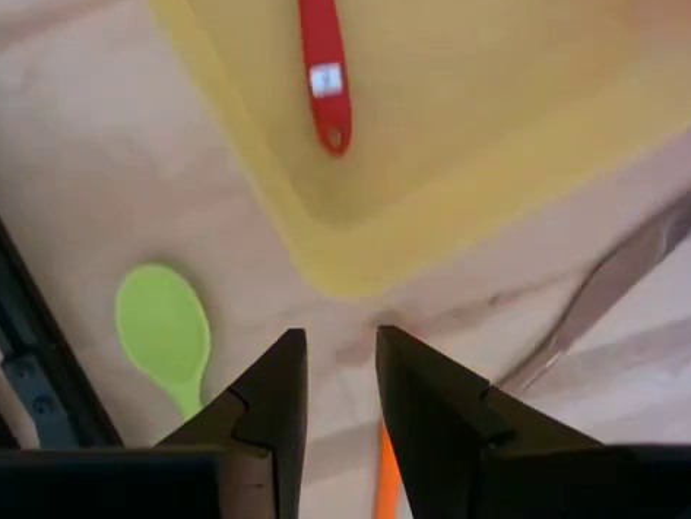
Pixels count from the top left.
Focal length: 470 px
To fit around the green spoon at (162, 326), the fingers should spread 6.1 cm.
